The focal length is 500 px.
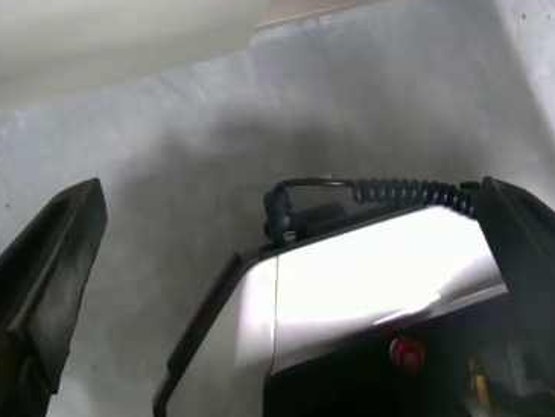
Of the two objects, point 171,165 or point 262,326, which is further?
point 171,165

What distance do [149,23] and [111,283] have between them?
392mm

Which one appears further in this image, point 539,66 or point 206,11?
point 539,66

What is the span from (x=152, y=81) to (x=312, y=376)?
40.4cm

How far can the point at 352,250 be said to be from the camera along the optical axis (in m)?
0.417

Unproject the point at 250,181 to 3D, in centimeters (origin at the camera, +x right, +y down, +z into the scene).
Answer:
(-3.7, -3.5, 64.8)

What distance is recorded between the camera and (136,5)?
291 mm

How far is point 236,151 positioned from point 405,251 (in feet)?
0.955

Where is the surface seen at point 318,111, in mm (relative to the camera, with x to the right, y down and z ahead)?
(53, -128, 661)

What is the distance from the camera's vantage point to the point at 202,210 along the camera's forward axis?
0.640 meters

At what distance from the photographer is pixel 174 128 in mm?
625

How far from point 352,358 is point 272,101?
351 millimetres

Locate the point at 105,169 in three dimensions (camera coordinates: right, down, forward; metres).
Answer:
(-0.216, -0.049, 0.612)

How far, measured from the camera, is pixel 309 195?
665mm

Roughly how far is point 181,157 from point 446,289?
0.356 meters

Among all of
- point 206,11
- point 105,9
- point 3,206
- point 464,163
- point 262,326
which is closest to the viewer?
point 105,9

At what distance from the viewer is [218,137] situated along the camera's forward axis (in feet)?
2.090

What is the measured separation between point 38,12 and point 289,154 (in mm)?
423

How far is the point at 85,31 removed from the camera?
306 millimetres

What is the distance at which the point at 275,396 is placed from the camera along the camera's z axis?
1.405ft

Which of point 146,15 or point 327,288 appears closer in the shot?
point 146,15

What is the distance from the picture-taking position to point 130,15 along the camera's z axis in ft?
0.997

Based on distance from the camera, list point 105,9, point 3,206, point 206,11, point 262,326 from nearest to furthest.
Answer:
1. point 105,9
2. point 206,11
3. point 262,326
4. point 3,206
